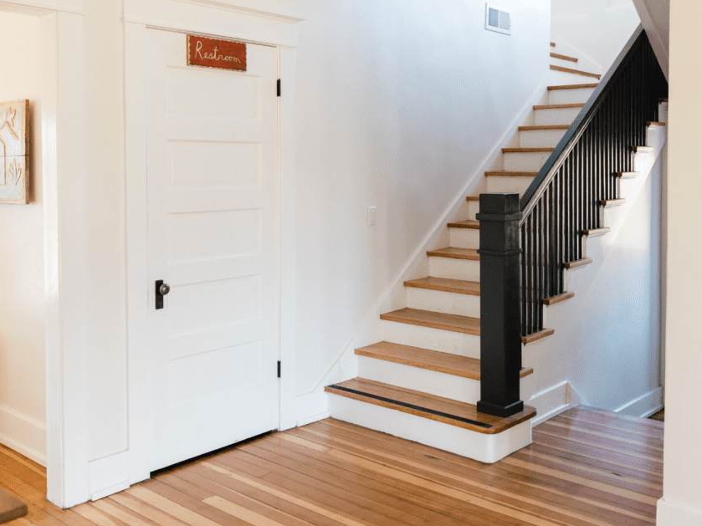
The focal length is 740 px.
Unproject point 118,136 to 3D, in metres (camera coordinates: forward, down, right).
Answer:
(3.31, -0.56, -1.03)

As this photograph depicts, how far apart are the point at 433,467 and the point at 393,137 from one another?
210 cm

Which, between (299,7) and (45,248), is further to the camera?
(299,7)

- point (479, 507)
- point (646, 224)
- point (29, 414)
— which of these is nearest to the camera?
point (479, 507)

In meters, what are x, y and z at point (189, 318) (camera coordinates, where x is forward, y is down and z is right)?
(3.67, 0.27, -0.80)

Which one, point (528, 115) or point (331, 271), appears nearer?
point (331, 271)

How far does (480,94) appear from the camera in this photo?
5.46 m

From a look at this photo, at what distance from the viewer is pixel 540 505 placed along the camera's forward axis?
3.20m

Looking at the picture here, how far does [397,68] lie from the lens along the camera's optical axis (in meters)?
4.67

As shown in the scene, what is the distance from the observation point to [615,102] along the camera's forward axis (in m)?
4.71

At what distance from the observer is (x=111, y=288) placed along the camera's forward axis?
334 centimetres

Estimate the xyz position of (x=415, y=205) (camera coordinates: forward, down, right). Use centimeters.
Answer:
(494, -39, 43)

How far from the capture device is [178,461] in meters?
3.67

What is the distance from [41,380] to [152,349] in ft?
2.23

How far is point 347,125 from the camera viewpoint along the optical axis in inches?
172

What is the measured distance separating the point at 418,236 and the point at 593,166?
1.20 metres

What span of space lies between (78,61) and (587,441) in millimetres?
3112

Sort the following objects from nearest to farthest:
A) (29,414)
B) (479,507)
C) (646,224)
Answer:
(479,507) < (29,414) < (646,224)

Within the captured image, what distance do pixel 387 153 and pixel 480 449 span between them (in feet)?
6.36

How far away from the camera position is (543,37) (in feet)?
20.0

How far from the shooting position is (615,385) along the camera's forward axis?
5285mm

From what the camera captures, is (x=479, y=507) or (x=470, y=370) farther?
(x=470, y=370)

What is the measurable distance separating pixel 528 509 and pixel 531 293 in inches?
52.0
